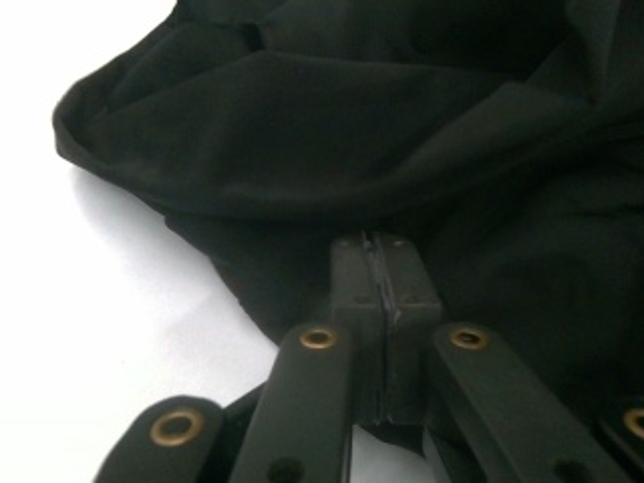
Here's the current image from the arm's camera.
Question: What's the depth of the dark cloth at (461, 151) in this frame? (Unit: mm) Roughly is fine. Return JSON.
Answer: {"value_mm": 111}

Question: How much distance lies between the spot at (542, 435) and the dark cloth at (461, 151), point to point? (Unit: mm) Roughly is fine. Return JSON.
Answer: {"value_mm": 77}

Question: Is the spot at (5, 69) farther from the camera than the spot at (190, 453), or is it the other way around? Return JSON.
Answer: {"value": "spot at (5, 69)"}

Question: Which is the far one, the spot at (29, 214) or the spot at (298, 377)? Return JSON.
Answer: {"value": "spot at (29, 214)"}

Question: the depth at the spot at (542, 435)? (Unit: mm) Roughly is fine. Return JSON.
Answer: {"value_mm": 49}

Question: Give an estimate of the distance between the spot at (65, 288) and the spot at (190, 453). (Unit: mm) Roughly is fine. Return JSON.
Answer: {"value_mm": 81}

